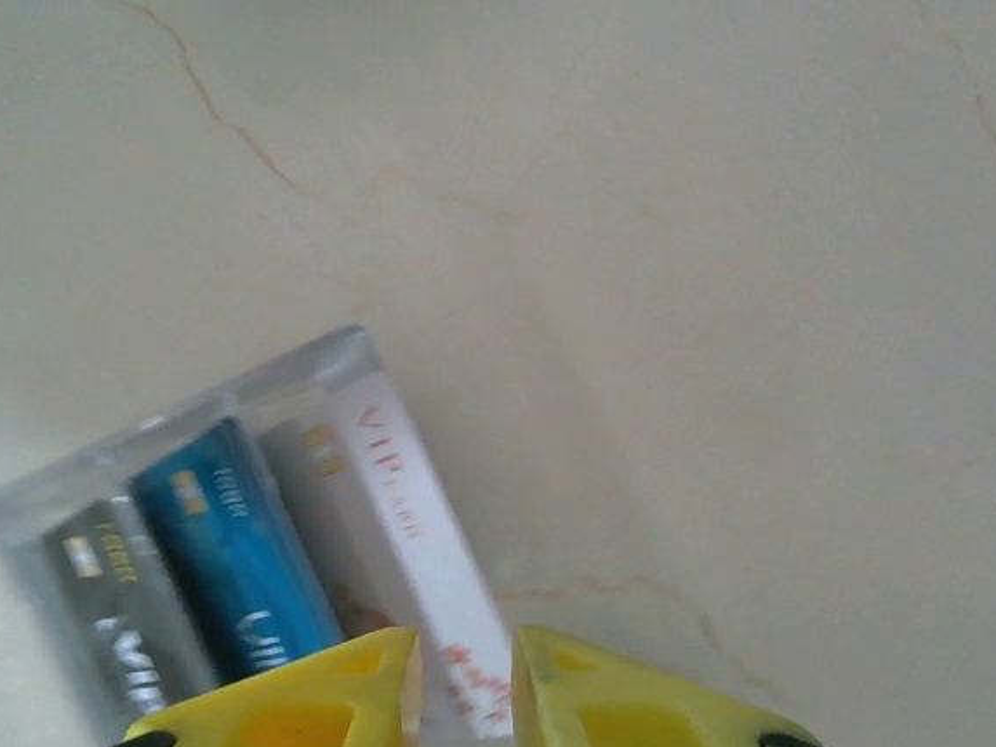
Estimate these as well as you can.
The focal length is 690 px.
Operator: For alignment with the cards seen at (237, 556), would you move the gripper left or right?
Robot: left
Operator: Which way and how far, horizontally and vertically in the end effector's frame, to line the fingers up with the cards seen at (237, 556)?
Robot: 5.4 cm left, 3.0 cm down
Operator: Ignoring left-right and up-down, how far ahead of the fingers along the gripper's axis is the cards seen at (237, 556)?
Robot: roughly 6.0 cm
